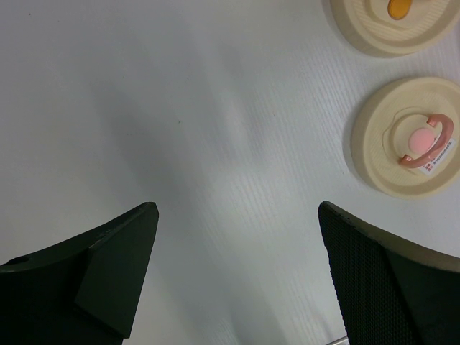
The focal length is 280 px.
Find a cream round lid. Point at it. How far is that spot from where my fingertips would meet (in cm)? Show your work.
Where the fingertips would meet: pixel (235, 209), depth ~ 14.9 cm
Cream round lid: pixel (406, 129), depth ~ 25.5 cm
Forward = object depth - fingertip depth = 25.5 - 14.9 = 10.6 cm
Right of the fingertips ~ 15.8 cm
Down from the fingertips ~ -5.9 cm
Distance = sqrt(forward**2 + right**2 + down**2) = sqrt(10.6**2 + 15.8**2 + (-5.9)**2) = 19.9 cm
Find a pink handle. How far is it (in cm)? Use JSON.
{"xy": [411, 163], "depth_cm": 25.3}
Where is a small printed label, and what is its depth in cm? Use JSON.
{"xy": [430, 167], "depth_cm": 26.5}
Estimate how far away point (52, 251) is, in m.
0.08
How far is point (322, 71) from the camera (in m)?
0.25
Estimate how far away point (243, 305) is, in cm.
30.0
